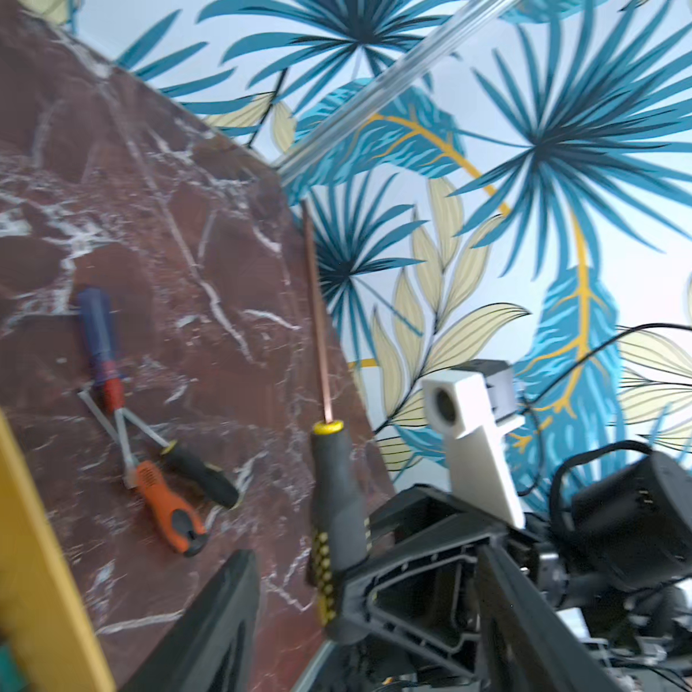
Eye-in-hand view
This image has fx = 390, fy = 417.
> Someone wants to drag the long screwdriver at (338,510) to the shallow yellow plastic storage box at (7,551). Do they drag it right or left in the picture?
Left
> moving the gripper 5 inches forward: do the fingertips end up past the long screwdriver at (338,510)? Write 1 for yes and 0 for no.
1
